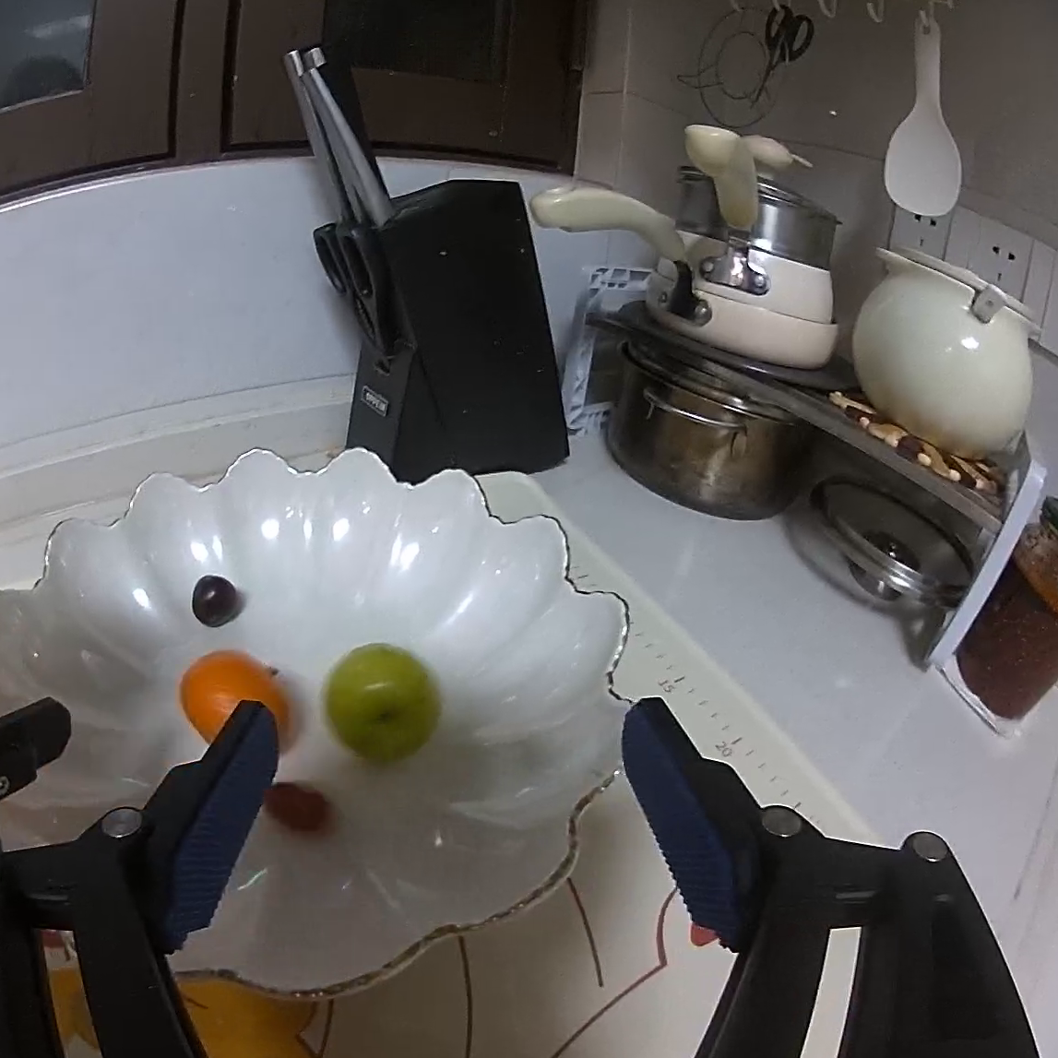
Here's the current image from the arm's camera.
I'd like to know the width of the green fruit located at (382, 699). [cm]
4.7 centimetres
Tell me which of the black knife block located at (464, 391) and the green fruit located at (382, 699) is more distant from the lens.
The black knife block
